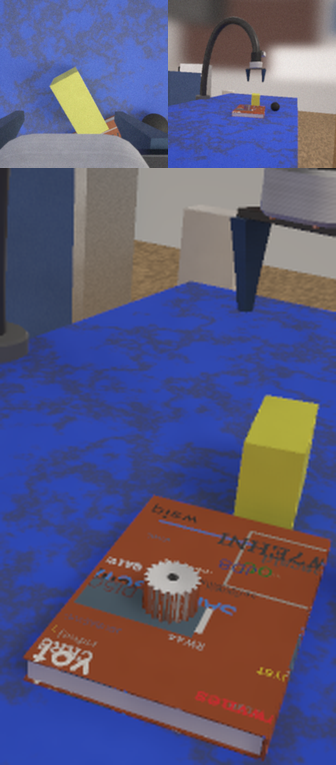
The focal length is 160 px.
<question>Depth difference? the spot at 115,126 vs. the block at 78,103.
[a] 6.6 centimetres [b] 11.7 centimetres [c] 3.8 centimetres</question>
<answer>a</answer>
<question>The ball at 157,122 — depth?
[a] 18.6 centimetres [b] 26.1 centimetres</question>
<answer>b</answer>
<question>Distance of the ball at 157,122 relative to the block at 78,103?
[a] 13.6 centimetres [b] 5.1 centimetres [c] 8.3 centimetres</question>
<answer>a</answer>
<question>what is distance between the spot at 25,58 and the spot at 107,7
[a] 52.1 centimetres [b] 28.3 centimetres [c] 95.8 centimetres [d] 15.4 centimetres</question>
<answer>d</answer>
